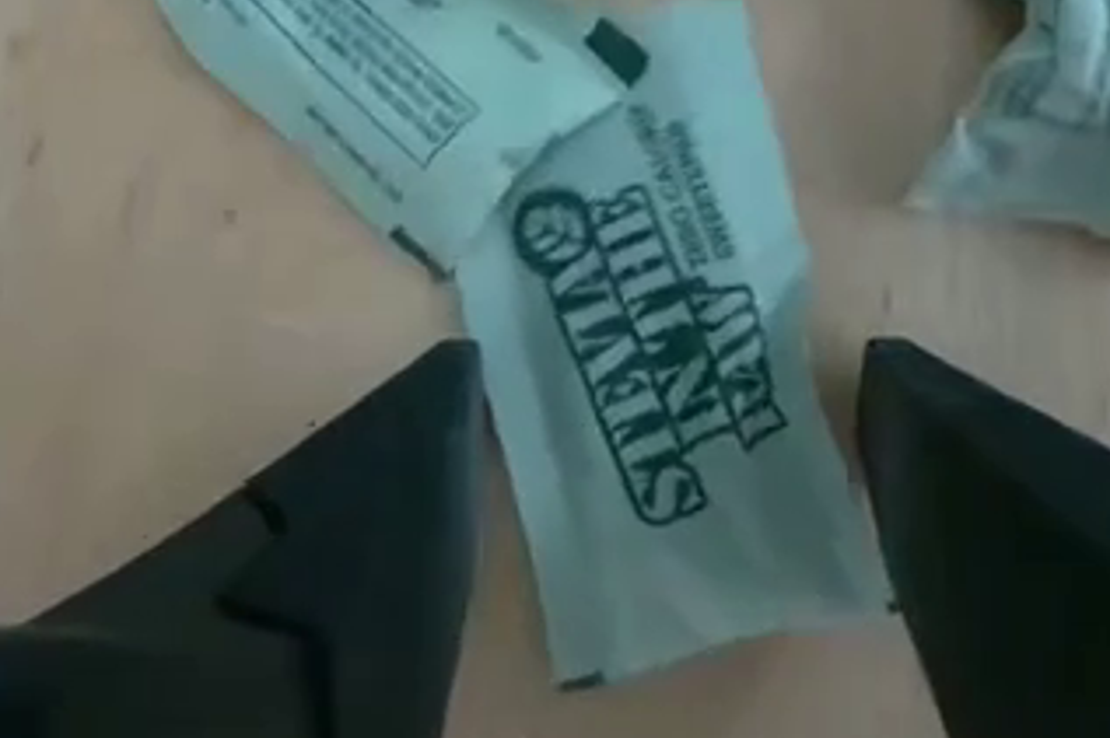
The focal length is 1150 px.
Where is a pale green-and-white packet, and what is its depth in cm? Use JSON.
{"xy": [632, 281], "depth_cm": 10.8}
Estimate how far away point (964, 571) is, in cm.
8.9
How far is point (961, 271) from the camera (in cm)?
11.0
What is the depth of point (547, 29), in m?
0.11
